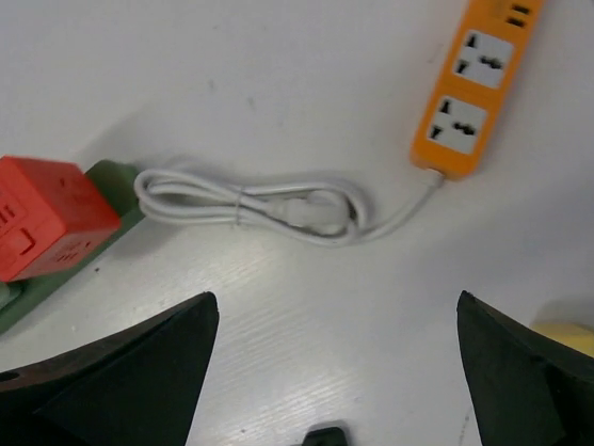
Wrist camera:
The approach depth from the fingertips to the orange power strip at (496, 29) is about 22.7 centimeters.
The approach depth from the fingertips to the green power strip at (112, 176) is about 16.6 centimeters.
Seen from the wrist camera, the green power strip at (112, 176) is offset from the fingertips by 17.8 centimeters left.
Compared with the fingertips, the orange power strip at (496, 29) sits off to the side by 10.6 centimeters right.
